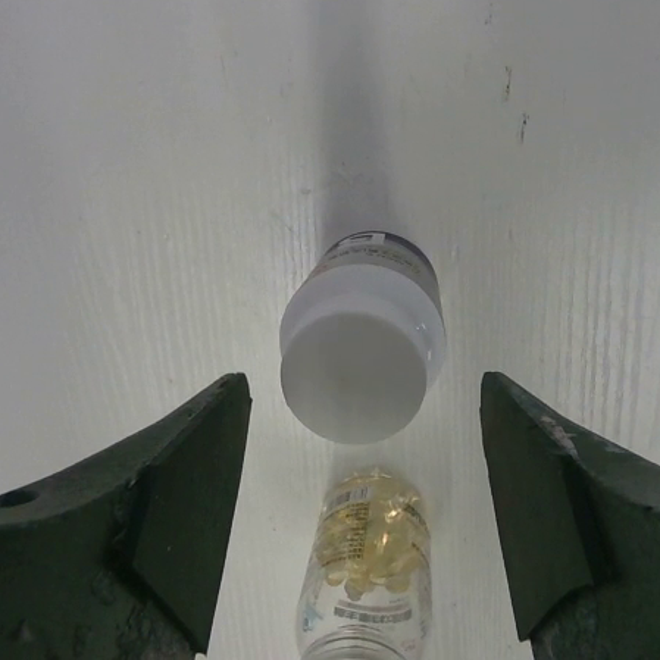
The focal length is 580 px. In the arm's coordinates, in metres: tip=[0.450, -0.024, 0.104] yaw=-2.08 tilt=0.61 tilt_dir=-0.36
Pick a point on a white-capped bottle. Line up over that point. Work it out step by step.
White-capped bottle: at (363, 337)
Where the gripper would land: (361, 380)
Error right in the image ≈ 0.001 m
Error up in the image ≈ 0.012 m
Image right, in the arm's axes = (cos(yaw), sin(yaw)) = (cos(-2.08), sin(-2.08)) = (-0.487, -0.873)
Image up, in the arm's axes = (-sin(yaw), cos(yaw)) = (0.873, -0.487)
Move = error right · image right + error up · image up = 0.001 · (-0.487, -0.873) + 0.012 · (0.873, -0.487) = (0.010, -0.007) m
Goal = tip + move = (0.450, -0.024) + (0.010, -0.007) = (0.460, -0.031) m
Length of the move = √(0.010² + (-0.007)²) = 0.012 m
Lined up before moving (within 0.02 m)? 0.012 < 0.02, so yes
